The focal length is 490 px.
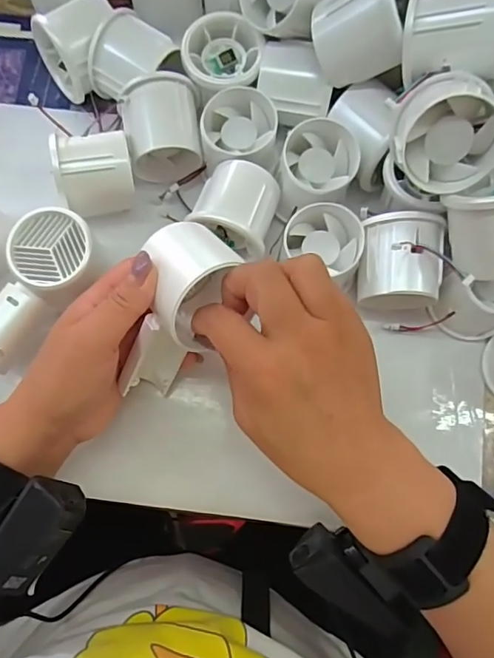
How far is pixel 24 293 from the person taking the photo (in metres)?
0.31

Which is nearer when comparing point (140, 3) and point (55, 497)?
point (55, 497)

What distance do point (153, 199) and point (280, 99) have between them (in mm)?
112

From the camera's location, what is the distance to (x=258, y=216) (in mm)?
329

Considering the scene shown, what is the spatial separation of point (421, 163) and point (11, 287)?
0.864ft

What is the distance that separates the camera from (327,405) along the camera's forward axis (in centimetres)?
23.7

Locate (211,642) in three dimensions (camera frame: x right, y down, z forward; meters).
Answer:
(-0.022, 0.197, 0.290)

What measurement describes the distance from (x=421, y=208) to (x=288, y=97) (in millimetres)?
119

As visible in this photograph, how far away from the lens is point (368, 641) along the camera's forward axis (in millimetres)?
462

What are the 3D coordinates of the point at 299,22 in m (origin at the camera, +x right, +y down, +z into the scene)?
(0.032, -0.192, 0.337)

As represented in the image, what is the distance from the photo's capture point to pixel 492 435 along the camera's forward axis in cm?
34.3

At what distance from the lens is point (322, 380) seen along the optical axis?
23.5cm

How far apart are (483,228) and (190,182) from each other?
19.9 cm

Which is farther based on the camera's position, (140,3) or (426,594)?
(140,3)

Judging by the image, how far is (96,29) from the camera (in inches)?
13.90

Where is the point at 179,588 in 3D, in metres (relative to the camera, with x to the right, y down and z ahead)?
(-0.053, 0.203, 0.362)

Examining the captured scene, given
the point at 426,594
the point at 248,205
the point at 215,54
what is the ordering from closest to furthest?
the point at 426,594 < the point at 248,205 < the point at 215,54

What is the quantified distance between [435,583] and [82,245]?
278 millimetres

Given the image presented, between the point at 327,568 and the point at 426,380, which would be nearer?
the point at 327,568

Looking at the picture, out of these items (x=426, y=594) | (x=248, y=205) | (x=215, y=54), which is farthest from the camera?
(x=215, y=54)

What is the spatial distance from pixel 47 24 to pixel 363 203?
25.1 centimetres

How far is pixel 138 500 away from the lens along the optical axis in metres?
0.33

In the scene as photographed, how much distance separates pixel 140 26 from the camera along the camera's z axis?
363mm
